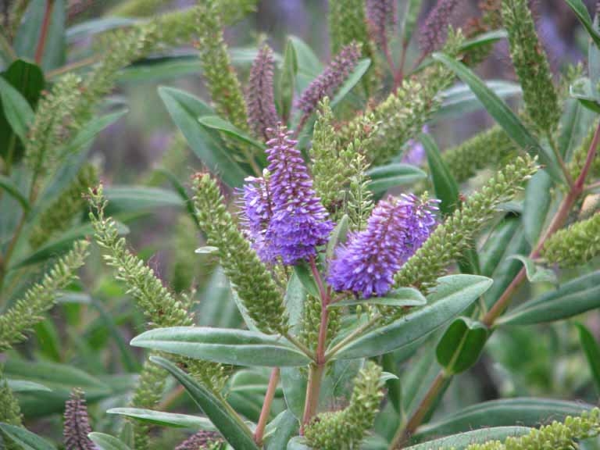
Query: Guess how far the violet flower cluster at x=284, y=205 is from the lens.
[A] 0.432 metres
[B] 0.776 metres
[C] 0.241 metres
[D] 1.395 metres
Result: A
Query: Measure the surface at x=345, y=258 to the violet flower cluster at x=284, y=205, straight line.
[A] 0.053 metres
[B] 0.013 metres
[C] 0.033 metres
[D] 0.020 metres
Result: C
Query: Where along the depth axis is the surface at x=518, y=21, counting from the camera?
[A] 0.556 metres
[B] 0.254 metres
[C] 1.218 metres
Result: A
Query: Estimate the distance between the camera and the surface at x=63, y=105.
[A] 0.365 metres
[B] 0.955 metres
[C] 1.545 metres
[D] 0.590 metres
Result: D
